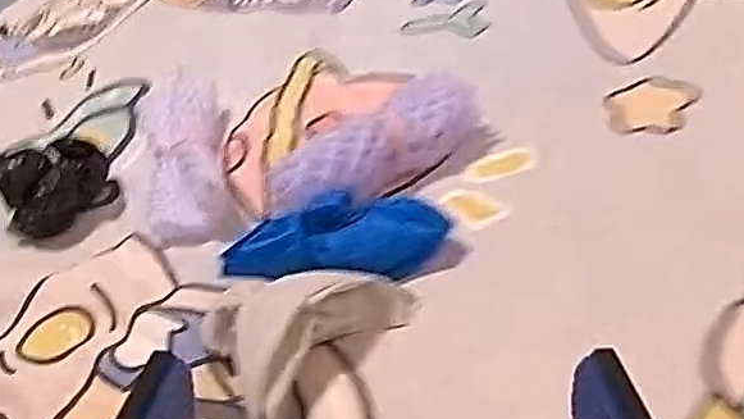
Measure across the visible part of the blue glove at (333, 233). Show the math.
Real size ≈ 9.0 cm
Edge pixels: (246, 233), (446, 235)
Size in pixels = √((446 − 246)² + (235 − 233)²) = 200 px
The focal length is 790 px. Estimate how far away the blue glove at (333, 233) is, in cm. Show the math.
Distance = focal length × real size ÷ size in pixels = 790 × 9.0 ÷ 200 = 35.5 cm
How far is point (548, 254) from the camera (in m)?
0.34
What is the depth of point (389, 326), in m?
0.33
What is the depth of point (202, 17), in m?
0.69
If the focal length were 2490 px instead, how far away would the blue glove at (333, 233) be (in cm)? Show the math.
Distance = focal length × real size ÷ size in pixels = 2490 × 9.0 ÷ 200 = 112.0 cm
